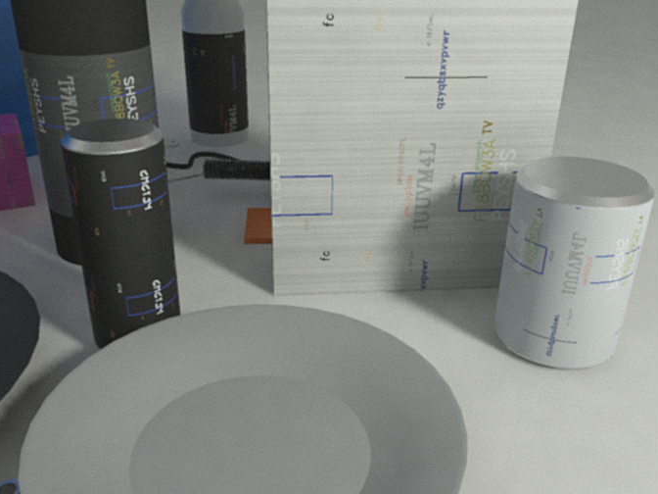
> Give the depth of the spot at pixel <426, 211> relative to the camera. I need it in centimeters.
Estimated at 44.8 cm.
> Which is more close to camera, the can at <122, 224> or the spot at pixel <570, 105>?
The can at <122, 224> is closest.
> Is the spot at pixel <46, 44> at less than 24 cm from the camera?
no
